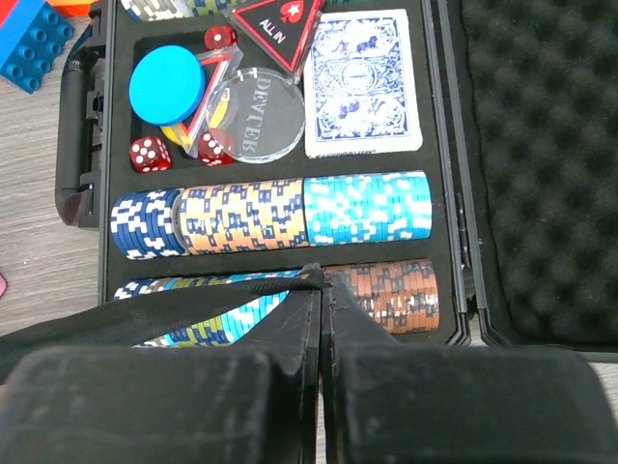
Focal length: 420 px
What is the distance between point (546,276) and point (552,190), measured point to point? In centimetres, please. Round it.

5 centimetres.

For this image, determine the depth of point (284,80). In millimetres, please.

250 millimetres.

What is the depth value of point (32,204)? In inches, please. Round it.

13 inches.

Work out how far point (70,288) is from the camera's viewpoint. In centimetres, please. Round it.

30 centimetres.

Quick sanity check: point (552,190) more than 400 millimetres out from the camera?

No.

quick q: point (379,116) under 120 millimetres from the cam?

No.

